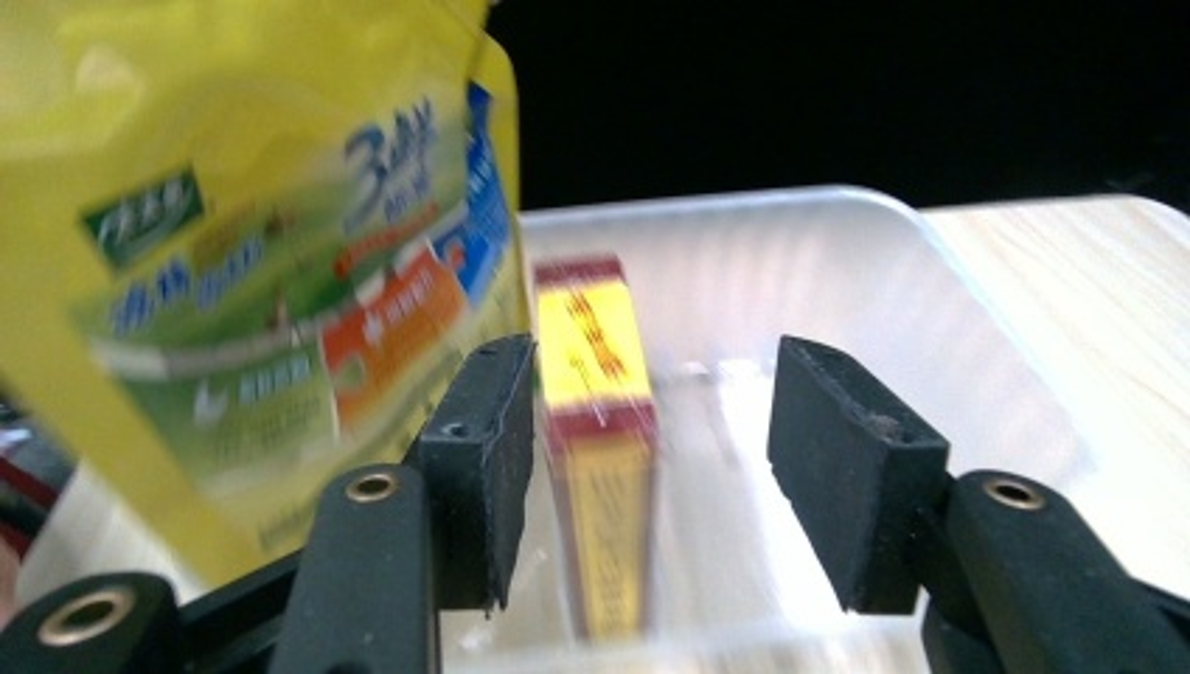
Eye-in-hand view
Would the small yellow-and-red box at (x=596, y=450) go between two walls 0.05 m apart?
Yes
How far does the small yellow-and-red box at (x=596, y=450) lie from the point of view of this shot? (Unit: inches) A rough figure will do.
Approximately 5 in.
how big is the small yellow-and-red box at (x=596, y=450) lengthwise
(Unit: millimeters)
I'd say 112 mm.
